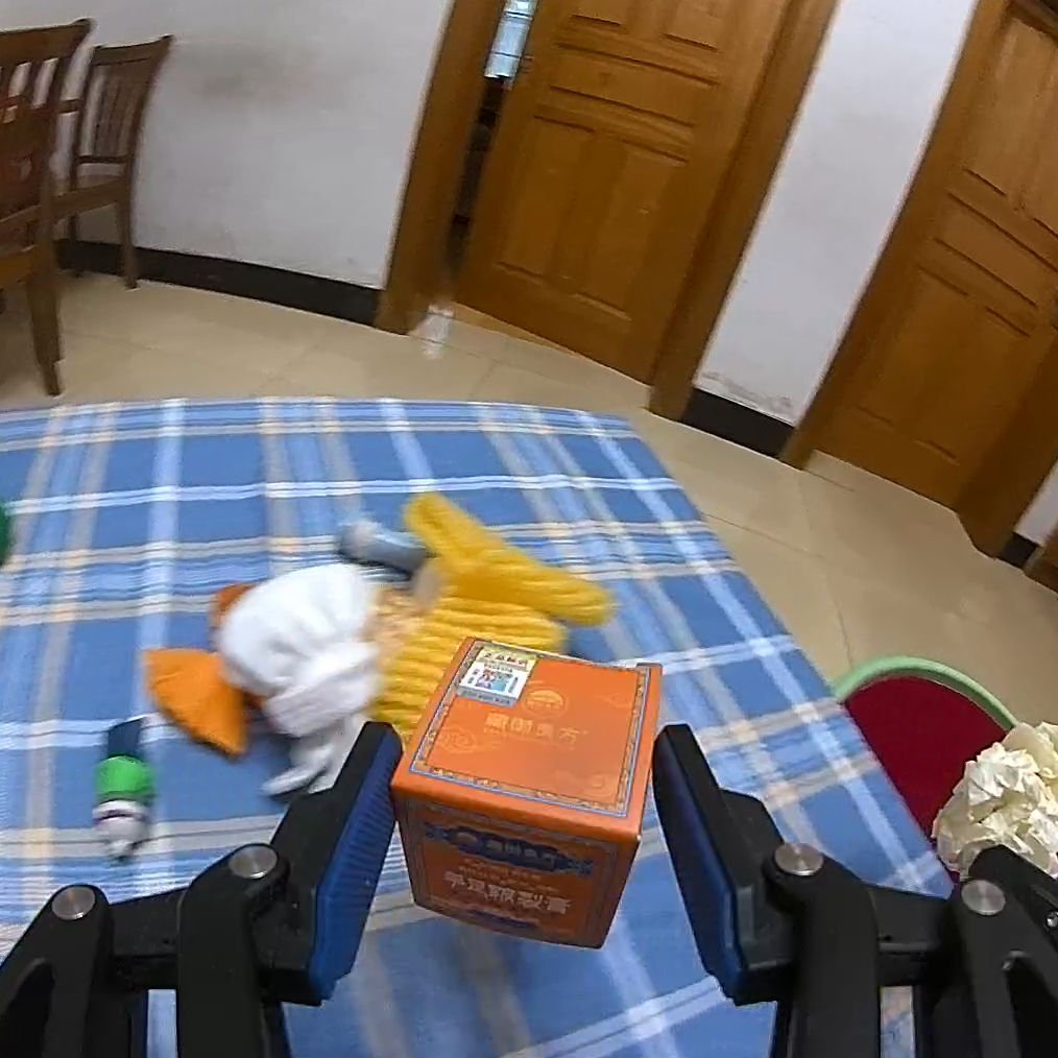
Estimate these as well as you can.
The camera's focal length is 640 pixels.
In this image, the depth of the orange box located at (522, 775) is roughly 10.6 cm.
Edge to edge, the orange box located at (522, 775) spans 4.2 cm.
